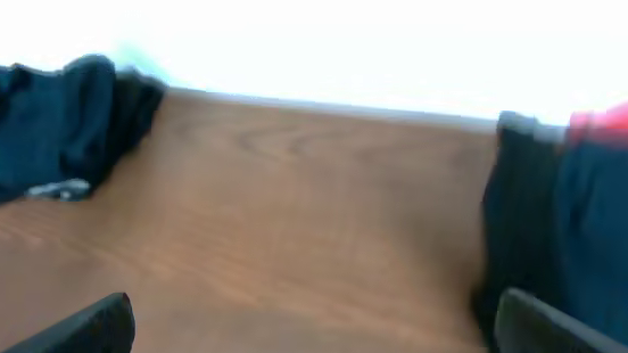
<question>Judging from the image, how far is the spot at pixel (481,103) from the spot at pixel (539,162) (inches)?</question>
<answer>The vector from the spot at pixel (481,103) to the spot at pixel (539,162) has a length of 5 inches.</answer>
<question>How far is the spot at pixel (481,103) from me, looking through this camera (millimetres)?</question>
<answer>Looking through the camera, the spot at pixel (481,103) is about 533 millimetres away.</answer>
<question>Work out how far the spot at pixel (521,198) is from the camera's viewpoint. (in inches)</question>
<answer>From the viewpoint of this photo, the spot at pixel (521,198) is 18 inches away.</answer>
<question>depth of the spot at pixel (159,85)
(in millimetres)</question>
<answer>The spot at pixel (159,85) is at a depth of 701 millimetres.</answer>
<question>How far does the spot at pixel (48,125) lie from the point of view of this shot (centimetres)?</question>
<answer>The range from the camera to the spot at pixel (48,125) is 55 centimetres.</answer>
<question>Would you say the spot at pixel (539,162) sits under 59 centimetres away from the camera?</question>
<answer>Yes.</answer>
